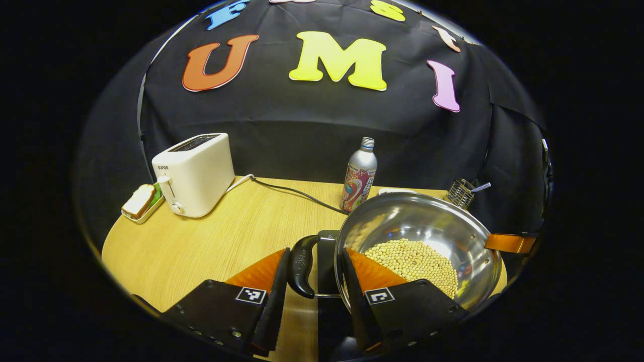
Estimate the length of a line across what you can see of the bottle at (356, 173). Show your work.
Actual size: about 5.5 cm
Opposite edges: (346, 171), (373, 178)
Size in the image = sqrt((373 - 346)^2 + (178 - 171)^2) = 28 px
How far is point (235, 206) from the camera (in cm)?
32.1
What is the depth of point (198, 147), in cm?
24.4
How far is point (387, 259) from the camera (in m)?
0.180
